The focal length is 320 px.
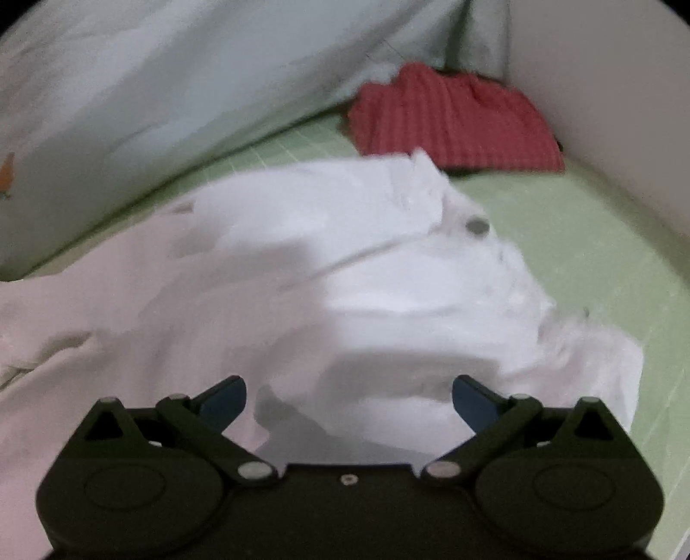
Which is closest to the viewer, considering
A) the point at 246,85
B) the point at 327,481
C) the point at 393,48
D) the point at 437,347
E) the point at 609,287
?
the point at 327,481

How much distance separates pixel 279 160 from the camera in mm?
376

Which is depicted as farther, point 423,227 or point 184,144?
point 184,144

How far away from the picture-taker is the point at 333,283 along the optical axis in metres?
0.175

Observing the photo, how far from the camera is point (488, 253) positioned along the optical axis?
0.565 feet

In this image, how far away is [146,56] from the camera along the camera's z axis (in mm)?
217

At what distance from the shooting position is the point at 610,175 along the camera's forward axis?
322 mm

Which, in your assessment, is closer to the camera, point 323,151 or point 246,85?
point 246,85

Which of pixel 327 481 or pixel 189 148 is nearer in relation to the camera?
pixel 327 481

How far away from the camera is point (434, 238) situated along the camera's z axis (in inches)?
7.40

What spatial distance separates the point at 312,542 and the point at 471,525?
2.5cm

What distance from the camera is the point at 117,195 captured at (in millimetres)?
315

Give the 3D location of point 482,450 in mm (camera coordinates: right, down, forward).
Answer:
(29, 34, 60)

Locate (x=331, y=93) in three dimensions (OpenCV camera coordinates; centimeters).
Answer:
(-2.9, -28.7, 39.3)

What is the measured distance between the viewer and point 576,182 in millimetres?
320

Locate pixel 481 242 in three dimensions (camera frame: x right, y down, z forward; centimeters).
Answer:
(7.6, -3.1, 17.8)

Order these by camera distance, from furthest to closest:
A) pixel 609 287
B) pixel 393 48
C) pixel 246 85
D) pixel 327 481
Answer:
pixel 393 48 > pixel 246 85 > pixel 609 287 > pixel 327 481

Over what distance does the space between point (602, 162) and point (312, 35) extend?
0.424 m

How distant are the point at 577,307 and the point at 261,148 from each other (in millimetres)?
423

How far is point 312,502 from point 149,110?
398 mm

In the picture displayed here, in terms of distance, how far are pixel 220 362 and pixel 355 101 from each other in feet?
1.396

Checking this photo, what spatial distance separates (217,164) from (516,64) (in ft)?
1.601

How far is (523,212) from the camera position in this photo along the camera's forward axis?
276 mm
